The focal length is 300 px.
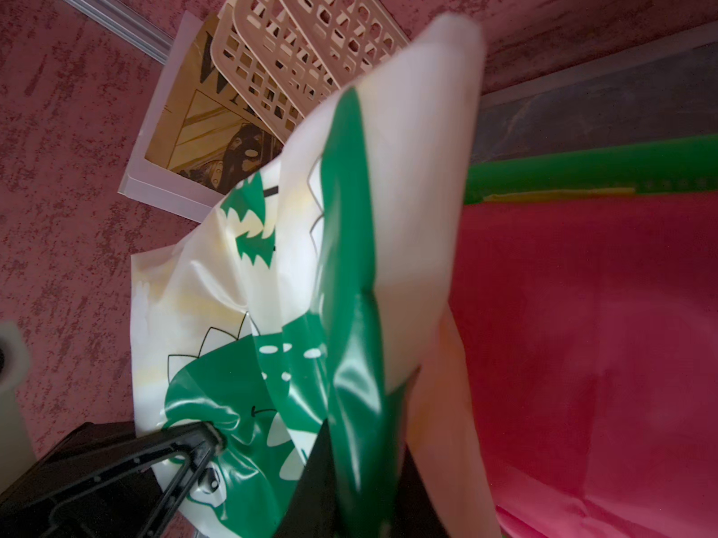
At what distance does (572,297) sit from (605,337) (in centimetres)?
2.6

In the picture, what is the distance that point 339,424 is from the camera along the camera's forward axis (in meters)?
0.067

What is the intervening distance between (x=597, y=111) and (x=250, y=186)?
348mm

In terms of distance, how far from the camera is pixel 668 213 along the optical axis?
6.34 inches

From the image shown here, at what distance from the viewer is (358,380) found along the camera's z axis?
6.6 cm

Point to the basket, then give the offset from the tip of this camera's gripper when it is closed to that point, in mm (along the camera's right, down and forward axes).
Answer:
(631, 162), offset (174, -113, 97)

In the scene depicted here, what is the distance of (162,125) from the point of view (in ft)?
1.263

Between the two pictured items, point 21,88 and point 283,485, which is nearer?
point 283,485

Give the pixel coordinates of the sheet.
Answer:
(352, 234)

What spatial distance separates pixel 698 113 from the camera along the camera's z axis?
24.5 centimetres

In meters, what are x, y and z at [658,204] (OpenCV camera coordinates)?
(0.164, -0.033, 0.166)

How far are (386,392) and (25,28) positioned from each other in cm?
68.8

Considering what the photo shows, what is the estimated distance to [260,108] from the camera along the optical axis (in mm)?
431

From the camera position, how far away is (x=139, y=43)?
0.495 meters

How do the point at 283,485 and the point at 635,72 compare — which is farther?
the point at 635,72

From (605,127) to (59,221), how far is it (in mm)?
729

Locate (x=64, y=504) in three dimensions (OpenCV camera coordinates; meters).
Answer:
(-0.131, 0.098, 0.134)

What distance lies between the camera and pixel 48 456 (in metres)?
0.146
